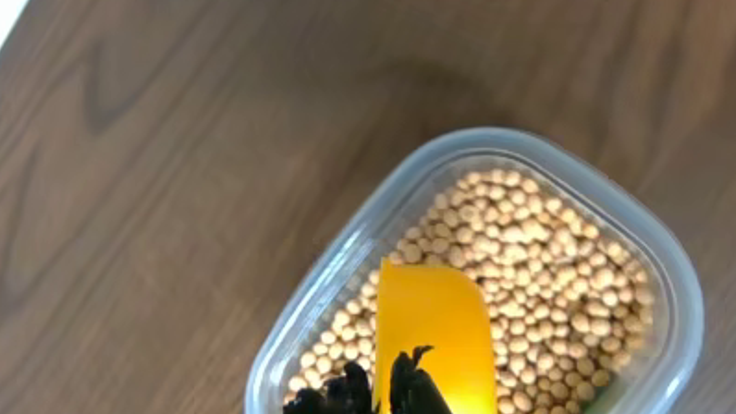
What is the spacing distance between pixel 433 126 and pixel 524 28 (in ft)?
0.199

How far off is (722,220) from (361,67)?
176mm

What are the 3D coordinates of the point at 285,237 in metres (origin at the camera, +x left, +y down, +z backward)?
(0.042, 0.016, -0.308)

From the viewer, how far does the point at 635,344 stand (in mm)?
209

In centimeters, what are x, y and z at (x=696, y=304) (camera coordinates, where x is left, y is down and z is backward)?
(-10.0, 2.9, -18.1)

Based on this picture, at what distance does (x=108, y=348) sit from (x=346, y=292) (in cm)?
17.8

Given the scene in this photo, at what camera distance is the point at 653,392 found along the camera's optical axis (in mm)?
186

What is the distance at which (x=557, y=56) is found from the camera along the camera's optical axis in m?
0.271

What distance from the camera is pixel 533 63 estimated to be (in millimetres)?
274

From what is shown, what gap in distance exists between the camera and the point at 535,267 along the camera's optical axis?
230 millimetres

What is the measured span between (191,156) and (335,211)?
9.1 centimetres

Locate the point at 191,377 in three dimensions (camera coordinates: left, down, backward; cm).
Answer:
(9.5, 9.2, -32.1)

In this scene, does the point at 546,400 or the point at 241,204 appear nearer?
the point at 546,400

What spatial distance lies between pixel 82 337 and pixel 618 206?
0.983 feet

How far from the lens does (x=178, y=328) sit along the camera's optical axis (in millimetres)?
325

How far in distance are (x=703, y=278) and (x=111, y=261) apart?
0.300 metres

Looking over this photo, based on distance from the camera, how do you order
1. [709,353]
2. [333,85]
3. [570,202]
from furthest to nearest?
[333,85] > [709,353] > [570,202]

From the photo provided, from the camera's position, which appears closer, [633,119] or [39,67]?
[633,119]

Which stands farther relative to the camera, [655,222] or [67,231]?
[67,231]

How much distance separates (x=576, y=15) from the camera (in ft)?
0.885

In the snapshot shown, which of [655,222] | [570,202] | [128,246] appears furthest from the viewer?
[128,246]

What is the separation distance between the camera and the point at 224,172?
32.1 cm

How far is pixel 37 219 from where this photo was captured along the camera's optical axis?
0.360 metres
